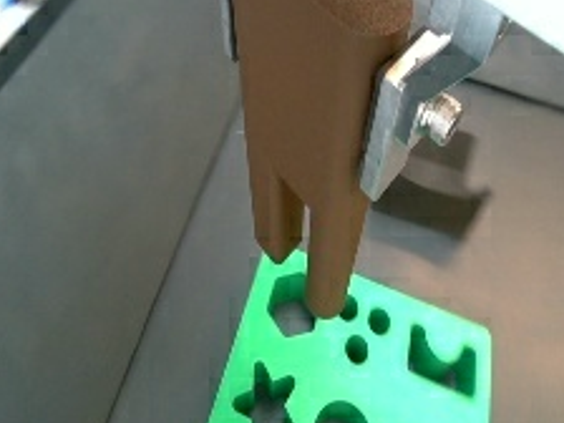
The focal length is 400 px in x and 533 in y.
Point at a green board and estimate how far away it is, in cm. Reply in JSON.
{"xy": [394, 414], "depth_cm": 34.0}
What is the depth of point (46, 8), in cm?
39.3
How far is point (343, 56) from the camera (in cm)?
11.3
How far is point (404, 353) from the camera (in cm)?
36.4
